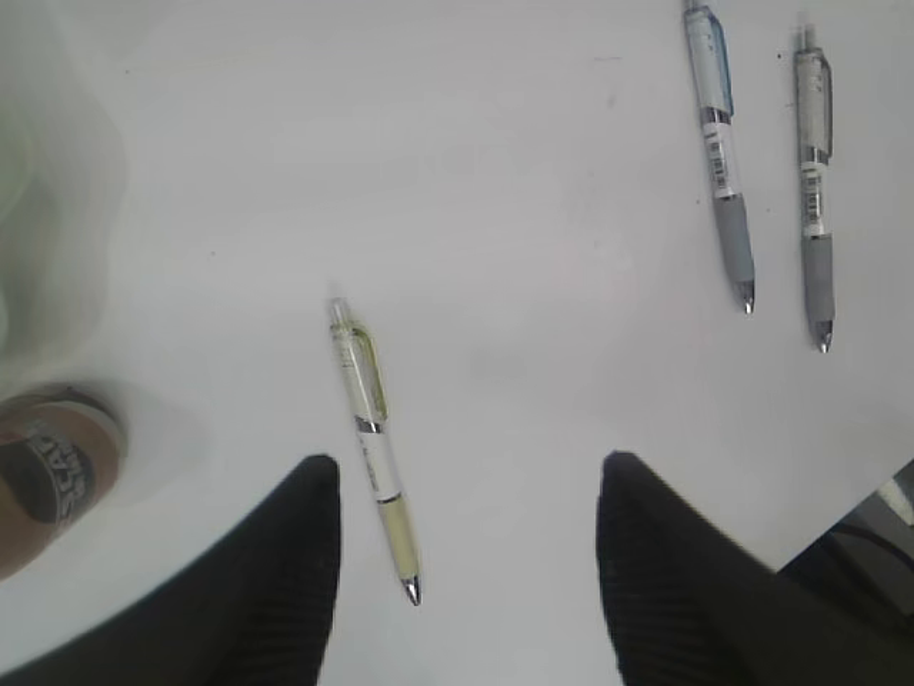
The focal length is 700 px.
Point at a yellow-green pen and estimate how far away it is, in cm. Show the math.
Location: (374, 443)
Endpoints: (340, 296), (420, 598)
Size in pixels = √((420 - 340)² + (598 - 296)²) = 312 px
Actual size ≈ 14.7 cm
Distance from the camera = focal length × actual size / size in pixels = 700 × 14.7 / 312 = 33.0 cm
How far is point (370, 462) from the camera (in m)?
0.320
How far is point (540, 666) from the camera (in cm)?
34.7
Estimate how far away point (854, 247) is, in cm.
33.3
